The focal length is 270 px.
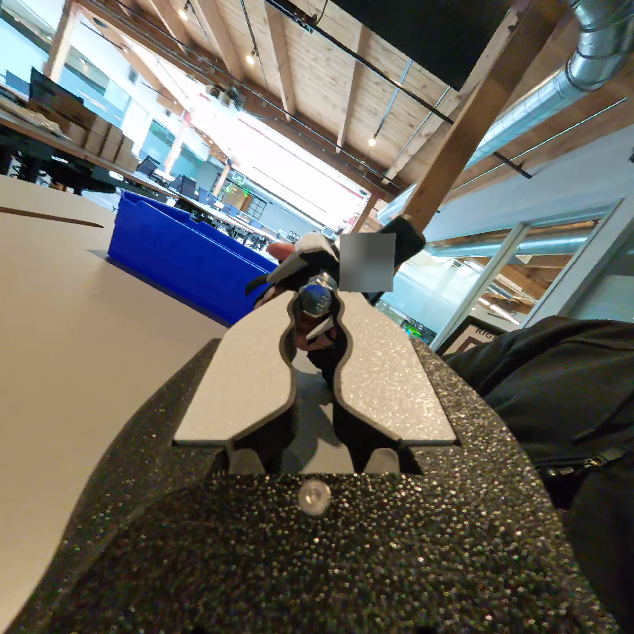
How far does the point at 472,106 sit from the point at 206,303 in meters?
2.04

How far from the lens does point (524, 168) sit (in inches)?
126.86

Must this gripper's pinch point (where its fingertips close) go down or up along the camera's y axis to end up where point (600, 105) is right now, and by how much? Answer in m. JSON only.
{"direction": "up", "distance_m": 1.871}

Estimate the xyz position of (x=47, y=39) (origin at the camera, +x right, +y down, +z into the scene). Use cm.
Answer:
(-482.0, -496.1, 475.5)

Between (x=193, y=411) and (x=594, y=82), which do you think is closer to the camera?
(x=193, y=411)

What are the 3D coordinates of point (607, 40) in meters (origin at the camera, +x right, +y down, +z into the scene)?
(1.463, -1.393, 1.338)

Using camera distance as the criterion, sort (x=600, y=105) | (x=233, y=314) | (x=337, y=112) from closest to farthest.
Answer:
(x=233, y=314)
(x=600, y=105)
(x=337, y=112)

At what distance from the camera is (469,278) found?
3911 millimetres

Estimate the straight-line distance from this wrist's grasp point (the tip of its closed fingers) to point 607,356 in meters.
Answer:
0.36

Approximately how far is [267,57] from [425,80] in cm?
281.3

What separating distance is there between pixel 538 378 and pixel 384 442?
0.36 metres

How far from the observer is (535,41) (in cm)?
153.4

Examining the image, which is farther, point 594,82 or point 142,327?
point 594,82

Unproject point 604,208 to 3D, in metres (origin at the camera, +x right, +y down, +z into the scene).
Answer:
(2.187, -0.824, 2.021)

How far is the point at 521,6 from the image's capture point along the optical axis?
1588 mm

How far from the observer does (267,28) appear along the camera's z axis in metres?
3.48

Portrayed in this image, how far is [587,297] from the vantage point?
6.092ft

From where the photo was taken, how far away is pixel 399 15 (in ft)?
5.58

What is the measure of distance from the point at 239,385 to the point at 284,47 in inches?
222.22

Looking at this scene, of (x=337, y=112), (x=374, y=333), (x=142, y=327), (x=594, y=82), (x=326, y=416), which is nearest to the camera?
(x=374, y=333)

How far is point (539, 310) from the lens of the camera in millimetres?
2058

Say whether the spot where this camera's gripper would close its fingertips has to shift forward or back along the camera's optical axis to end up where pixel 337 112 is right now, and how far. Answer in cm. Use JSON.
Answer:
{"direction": "forward", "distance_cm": 460.1}

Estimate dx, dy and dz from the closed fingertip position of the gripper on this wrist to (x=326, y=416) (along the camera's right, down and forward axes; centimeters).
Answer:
(1.2, 13.4, 18.8)

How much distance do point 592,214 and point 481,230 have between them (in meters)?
1.38

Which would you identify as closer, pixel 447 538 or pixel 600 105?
pixel 447 538

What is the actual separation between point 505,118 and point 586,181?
93.1 centimetres

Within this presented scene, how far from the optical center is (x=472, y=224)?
3749 mm
